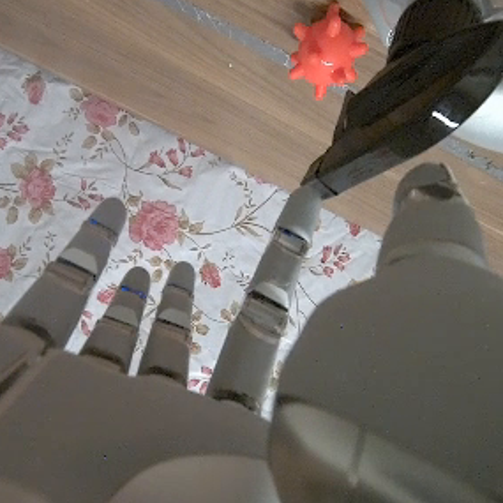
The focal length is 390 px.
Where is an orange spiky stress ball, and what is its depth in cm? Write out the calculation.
Pixel: (327, 48)
Edge pixels: (296, 24), (354, 78)
Size in pixels = √((354 − 296)² + (78 − 24)²) = 79 px
True size ≈ 6.6 cm
Depth = focal length × true size ÷ size in pixels = 390 × 6.6 ÷ 79 = 32.6 cm
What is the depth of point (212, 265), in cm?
66.9
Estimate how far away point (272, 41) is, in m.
0.399
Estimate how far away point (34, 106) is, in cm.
63.4
